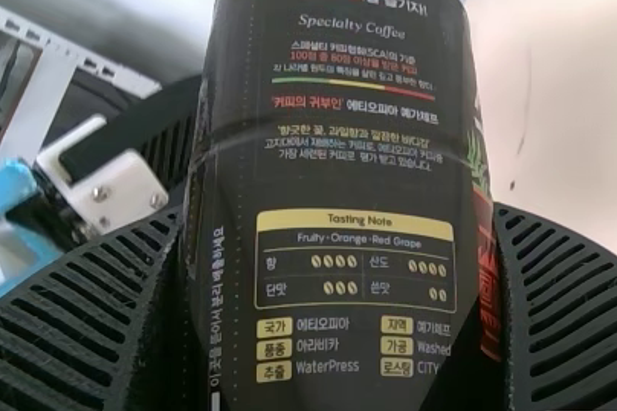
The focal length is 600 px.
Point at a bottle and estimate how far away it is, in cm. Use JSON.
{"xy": [335, 402], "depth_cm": 8.3}
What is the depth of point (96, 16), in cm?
109.3
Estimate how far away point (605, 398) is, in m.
0.077
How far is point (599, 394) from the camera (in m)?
0.077
